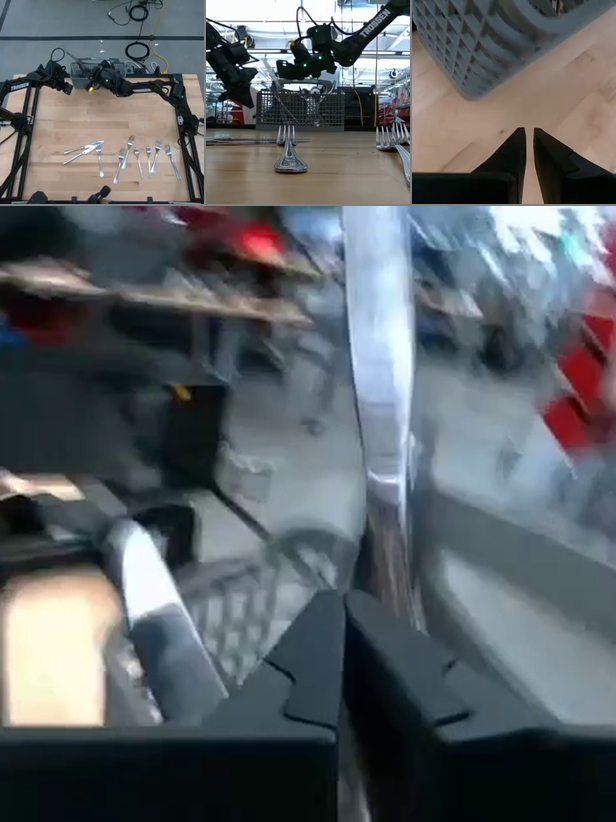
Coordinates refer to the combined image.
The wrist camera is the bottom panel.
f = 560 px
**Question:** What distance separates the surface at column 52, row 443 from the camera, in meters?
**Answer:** Approximately 0.176 meters.

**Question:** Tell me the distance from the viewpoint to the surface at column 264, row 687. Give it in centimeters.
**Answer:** 6.6 centimeters.

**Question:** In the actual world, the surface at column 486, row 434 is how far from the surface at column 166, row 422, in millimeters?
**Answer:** Straight line: 2957 millimeters.

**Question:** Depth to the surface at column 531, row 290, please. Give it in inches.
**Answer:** Somewhere near 190.4 inches.

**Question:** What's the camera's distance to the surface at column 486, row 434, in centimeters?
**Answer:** About 442.8 centimeters.

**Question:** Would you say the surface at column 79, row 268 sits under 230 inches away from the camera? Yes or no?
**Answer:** Yes.

